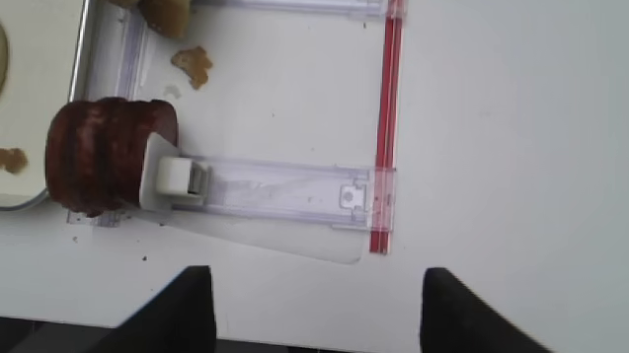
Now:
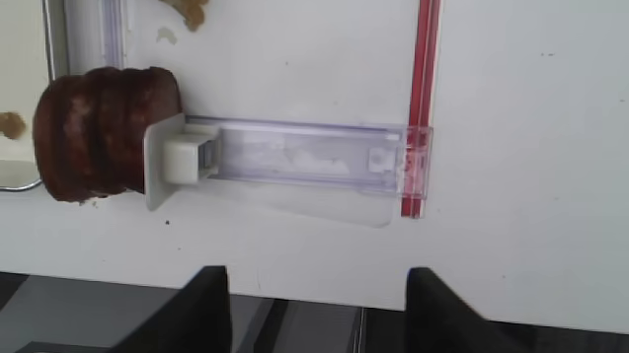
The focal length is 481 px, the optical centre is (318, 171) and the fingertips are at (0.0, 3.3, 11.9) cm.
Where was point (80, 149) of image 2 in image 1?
[87, 150]
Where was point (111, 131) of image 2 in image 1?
[117, 139]
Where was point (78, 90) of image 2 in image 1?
[95, 104]
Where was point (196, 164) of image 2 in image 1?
[188, 175]
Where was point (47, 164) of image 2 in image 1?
[55, 161]
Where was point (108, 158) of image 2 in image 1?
[110, 162]
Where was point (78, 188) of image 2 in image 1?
[74, 194]
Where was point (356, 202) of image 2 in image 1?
[328, 238]
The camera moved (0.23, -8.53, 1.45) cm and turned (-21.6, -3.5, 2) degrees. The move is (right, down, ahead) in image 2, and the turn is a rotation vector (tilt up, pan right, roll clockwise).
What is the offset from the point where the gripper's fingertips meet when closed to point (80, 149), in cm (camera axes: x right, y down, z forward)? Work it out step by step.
Match in image 1: (87, 150)
Lens distortion: small
With the camera's turn undone = (87, 150) rotated by (21.6, 3.5, -2) degrees = (100, -32)
Shift in y = -32 − 149 = -181 px
Pixels from centre = -32 − 171 = -203 px
Depth = (focal length × move down − pixels from centre × move ahead) ÷ shift = (481 × (-8.53) − (-203) × 1.45) ÷ (-181) = (-4102.93 − (-294.35)) ÷ (-181) = -3808.58 ÷ (-181) = 21.0 cm
Right of the camera = (x − centre x) × depth ÷ focal length = (80 − 318) × 21.0 ÷ 481 = -10.4 cm
Down from the camera = (y − centre y) × depth ÷ focal length = (149 − 171) × 21.0 ÷ 481 = -1.0 cm
Offset = (right, down, depth) − fingertips = (-10.4, -1.0, 21.0) − (0.0, 3.3, 11.9) = (-10.4, -4.3, 9.1) cm
If I closed now, would that point be between the fingertips? no
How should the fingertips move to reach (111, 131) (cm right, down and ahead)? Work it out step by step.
Match in image 1: (117, 139)
Lens distortion: small
With the camera's turn undone = (117, 139) rotated by (21.6, 3.5, -2) degrees = (129, -47)
Shift in y = -47 − 131 = -178 px
Pixels from centre = -47 − 171 = -218 px
Depth = (focal length × move down − pixels from centre × move ahead) ÷ shift = (481 × (-8.53) − (-218) × 1.45) ÷ (-178) = (-4102.93 − (-316.1)) ÷ (-178) = -3786.83 ÷ (-178) = 21.3 cm
Right of the camera = (x − centre x) × depth ÷ focal length = (111 − 318) × 21.3 ÷ 481 = -9.2 cm
Down from the camera = (y − centre y) × depth ÷ focal length = (131 − 171) × 21.3 ÷ 481 = -1.8 cm
Offset = (right, down, depth) − fingertips = (-9.2, -1.8, 21.3) − (0.0, 3.3, 11.9) = (-9.2, -5.1, 9.4) cm
If I closed now, would that point be between the fingertips? no
